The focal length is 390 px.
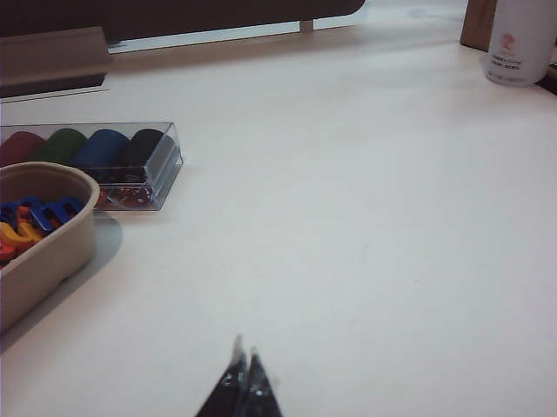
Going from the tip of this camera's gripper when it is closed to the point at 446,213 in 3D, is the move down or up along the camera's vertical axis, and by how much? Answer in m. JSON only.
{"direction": "up", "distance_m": 0.033}

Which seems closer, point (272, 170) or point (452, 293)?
point (452, 293)

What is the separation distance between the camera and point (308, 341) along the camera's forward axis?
226mm

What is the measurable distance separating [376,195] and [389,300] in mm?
106

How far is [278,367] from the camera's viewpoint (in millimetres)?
215

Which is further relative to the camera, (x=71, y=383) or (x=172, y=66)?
(x=172, y=66)

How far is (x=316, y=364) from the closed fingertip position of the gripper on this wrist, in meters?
0.132

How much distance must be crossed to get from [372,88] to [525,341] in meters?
0.350

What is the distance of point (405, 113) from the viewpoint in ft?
1.417

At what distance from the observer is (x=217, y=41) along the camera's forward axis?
66.9 centimetres

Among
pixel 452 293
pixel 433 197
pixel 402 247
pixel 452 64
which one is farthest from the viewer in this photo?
pixel 452 64

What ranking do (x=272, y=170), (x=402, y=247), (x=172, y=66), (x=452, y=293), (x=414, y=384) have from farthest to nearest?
(x=172, y=66)
(x=272, y=170)
(x=402, y=247)
(x=452, y=293)
(x=414, y=384)

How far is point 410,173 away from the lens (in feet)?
1.133

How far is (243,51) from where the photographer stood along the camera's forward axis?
623 mm

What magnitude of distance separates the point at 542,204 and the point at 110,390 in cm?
32.0

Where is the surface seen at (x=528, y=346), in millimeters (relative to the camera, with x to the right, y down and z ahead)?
(133, 76, 215)

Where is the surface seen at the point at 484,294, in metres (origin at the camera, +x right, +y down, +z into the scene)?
(0.123, 0.054, 0.243)

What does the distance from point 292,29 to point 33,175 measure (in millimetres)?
515

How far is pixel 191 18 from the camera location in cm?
62.9

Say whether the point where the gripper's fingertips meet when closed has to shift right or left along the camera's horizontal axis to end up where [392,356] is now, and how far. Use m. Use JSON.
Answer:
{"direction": "right", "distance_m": 0.068}

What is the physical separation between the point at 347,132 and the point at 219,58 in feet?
0.971

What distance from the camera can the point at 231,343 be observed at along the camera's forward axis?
0.228 m

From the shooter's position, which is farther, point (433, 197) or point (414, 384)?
point (433, 197)

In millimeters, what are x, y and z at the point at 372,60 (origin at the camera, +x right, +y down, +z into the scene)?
(125, -207, 558)

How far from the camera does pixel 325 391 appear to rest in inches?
8.02

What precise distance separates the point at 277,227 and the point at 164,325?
10.8 cm

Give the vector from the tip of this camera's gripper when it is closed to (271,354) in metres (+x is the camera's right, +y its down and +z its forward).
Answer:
(0.002, 0.045, 0.126)
